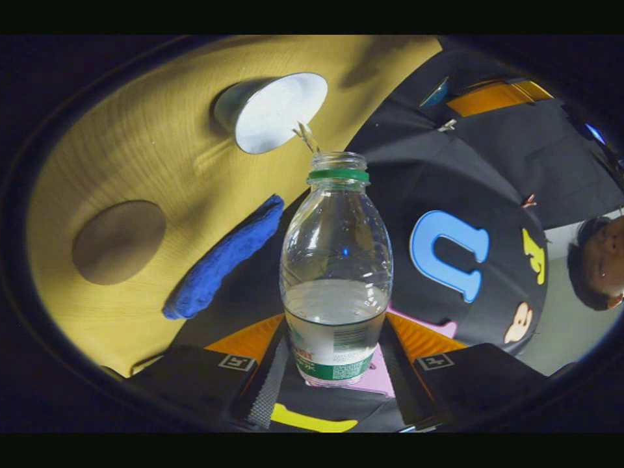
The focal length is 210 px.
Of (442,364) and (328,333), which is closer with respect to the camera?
(442,364)

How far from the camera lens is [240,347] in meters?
0.090

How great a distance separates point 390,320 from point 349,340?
0.037 metres

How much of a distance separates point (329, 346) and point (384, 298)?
4.3 centimetres

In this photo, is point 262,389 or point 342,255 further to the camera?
point 342,255

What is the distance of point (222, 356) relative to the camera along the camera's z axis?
7.3 cm

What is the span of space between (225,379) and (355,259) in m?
0.085

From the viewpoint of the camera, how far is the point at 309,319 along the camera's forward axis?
3.95 inches

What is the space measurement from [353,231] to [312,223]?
0.069 ft

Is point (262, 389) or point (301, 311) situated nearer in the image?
point (262, 389)

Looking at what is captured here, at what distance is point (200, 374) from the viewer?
55 millimetres

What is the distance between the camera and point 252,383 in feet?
0.196

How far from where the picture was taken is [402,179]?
1.743 ft

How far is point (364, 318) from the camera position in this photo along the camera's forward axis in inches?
3.83

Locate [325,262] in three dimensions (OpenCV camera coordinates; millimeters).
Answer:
(6, 15, 98)

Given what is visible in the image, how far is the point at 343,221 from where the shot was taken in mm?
100

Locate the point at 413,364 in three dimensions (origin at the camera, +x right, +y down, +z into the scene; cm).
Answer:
(4.2, 6.5, 6.5)

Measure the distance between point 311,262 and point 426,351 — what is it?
7.9 cm

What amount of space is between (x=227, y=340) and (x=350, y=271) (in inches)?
3.27

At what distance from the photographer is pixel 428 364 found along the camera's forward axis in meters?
0.061

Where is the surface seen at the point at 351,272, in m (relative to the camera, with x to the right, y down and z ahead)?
(0.019, 0.021, 0.096)
